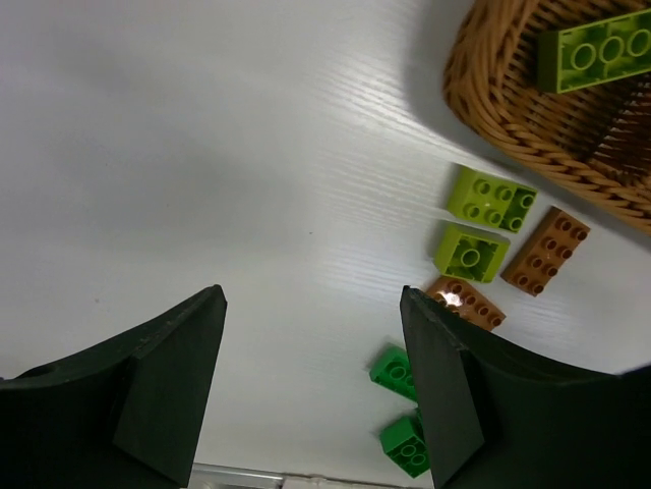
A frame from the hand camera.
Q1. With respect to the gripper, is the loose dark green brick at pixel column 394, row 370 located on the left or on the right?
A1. Right.

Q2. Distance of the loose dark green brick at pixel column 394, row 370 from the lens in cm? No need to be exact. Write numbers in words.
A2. Thirty-one centimetres.

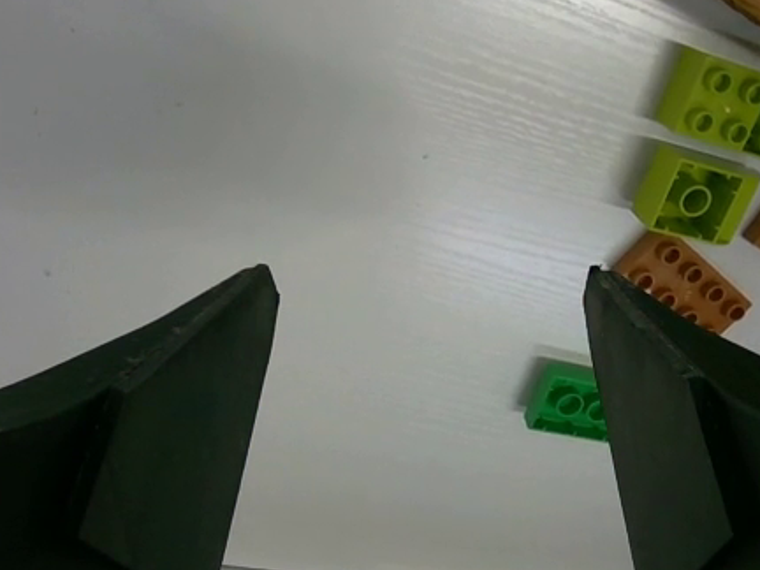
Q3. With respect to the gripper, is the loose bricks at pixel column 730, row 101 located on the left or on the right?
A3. Right.

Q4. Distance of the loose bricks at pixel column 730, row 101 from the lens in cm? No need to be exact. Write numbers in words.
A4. Twenty-six centimetres.

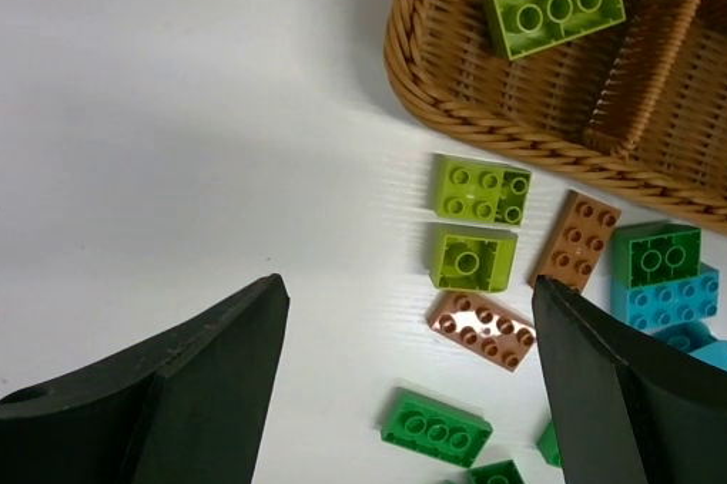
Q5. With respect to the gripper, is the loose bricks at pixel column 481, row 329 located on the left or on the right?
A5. Right.

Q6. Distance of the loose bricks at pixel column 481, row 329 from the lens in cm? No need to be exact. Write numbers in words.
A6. Thirty-three centimetres.

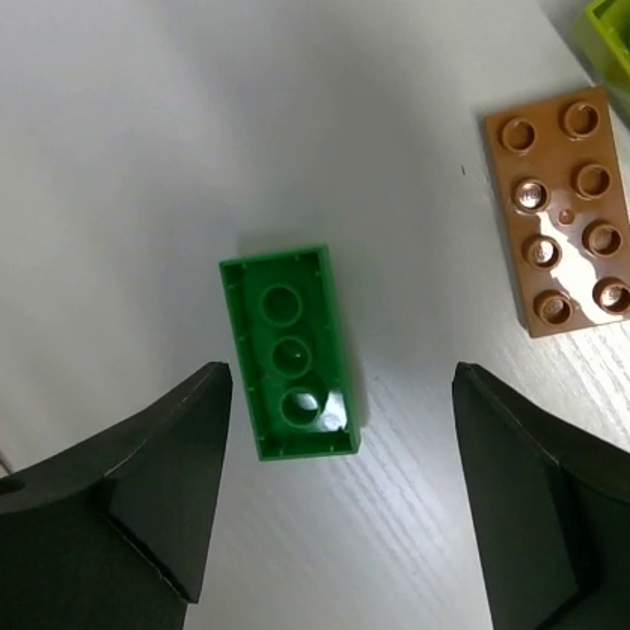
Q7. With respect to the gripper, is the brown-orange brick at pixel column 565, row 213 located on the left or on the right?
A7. Right.

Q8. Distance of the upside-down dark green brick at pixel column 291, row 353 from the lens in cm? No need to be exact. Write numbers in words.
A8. Eighteen centimetres.

